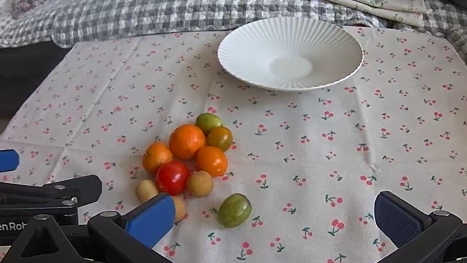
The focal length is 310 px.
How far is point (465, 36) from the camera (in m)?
0.487
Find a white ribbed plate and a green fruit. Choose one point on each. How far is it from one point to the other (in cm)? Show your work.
White ribbed plate: pixel (280, 52), depth ≈ 50.6 cm
Green fruit: pixel (234, 209), depth ≈ 27.7 cm
Gap across the image ≈ 20.2 cm
Depth gap = 50.6 - 27.7 = 22.9 cm
Distance = sqrt(gap across the image^2 + depth gap^2) = sqrt(20.2^2 + 22.9^2) = 30.5 cm
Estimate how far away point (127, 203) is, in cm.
30.5
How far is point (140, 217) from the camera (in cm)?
9.5
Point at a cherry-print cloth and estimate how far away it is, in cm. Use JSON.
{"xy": [410, 127], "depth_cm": 37.8}
